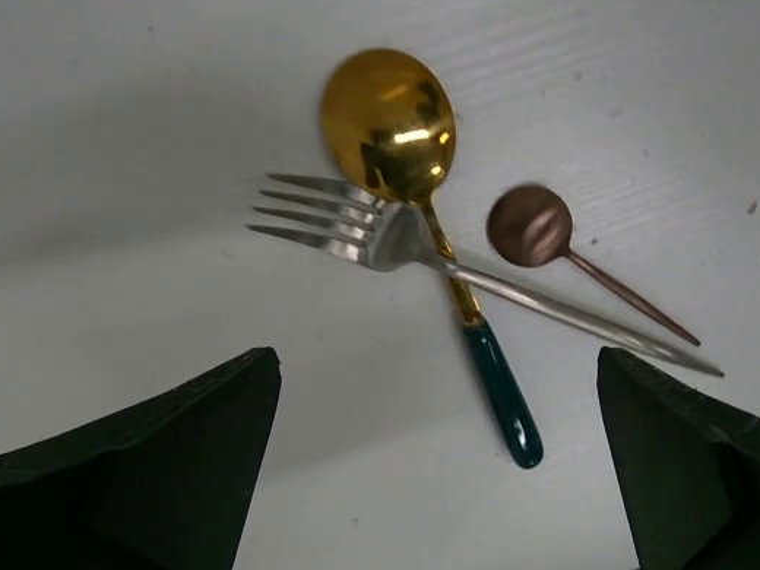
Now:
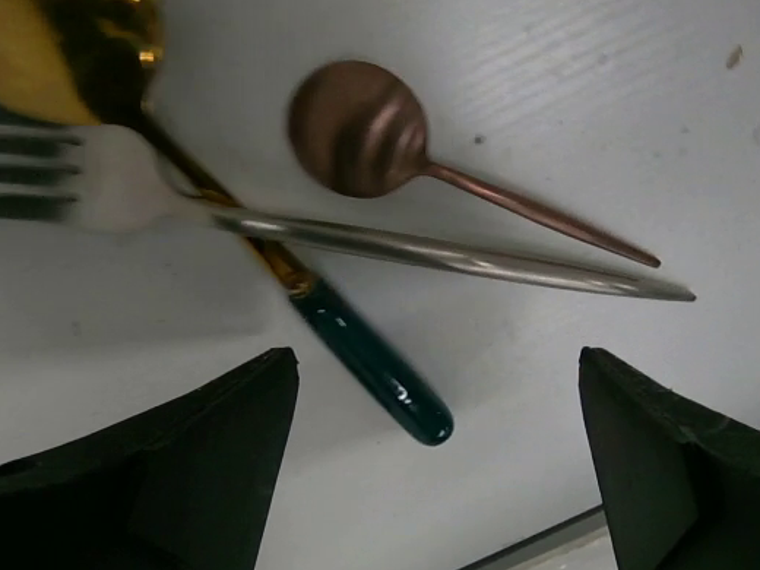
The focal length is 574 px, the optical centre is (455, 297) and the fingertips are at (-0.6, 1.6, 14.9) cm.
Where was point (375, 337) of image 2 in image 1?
[507, 370]
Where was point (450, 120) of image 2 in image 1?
[581, 227]
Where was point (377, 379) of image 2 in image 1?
[503, 407]
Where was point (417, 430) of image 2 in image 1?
[519, 455]
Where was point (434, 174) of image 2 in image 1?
[569, 257]
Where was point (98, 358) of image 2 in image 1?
[326, 359]
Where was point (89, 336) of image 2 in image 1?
[326, 343]
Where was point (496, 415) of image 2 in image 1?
[572, 456]
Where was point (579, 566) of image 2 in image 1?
out of view
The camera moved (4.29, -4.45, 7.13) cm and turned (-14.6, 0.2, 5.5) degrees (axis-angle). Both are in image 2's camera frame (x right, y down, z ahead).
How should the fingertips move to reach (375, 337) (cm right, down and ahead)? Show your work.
Match in image 1: (507, 370)
Lens distortion: small
Corrected for the turn = (507, 370) rotated by (14.6, -0.2, -5.5) degrees = (505, 218)
Disparity in x = 505 - 375 = 130 px
Pixels from centre = 505 - 455 = 50 px
Depth = (focal length · move right - pixels from centre · move ahead) / disparity = (574 · 4.29 - 50 · 7.13) / 130 = (2462.46 - 356.5) / 130 = 2105.96 / 130 = 16.2 cm
Right of the camera = (x - centre x) · depth / focal length = (375 - 455) · 16.2 / 574 = -2.3 cm
Down from the camera = (y - centre y) · depth / focal length = (337 - 297) · 16.2 / 574 = 1.1 cm
From the fingertips = (right, down, depth) - fingertips = (-2.3, 1.1, 16.2) - (-0.6, 1.6, 14.9) = (-1.7, -0.5, 1.3) cm
Between the fingers? maybe
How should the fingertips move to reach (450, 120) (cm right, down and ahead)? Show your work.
Match in image 1: (581, 227)
Lens distortion: small
Corrected for the turn = (581, 227) rotated by (14.6, -0.2, -5.5) degrees = (572, 58)
Disparity in x = 572 - 450 = 122 px
Pixels from centre = 572 - 455 = 117 px
Depth = (focal length · move right - pixels from centre · move ahead) / disparity = (574 · 4.29 - 117 · 7.13) / 122 = (2462.46 - 834.21) / 122 = 1628.25 / 122 = 13.3 cm
Right of the camera = (x - centre x) · depth / focal length = (450 - 455) · 13.3 / 574 = -0.1 cm
Down from the camera = (y - centre y) · depth / focal length = (120 - 297) · 13.3 / 574 = -4.1 cm
From the fingertips = (right, down, depth) - fingertips = (-0.1, -4.1, 13.3) - (-0.6, 1.6, 14.9) = (0.5, -5.7, -1.6) cm
Between the fingers? no
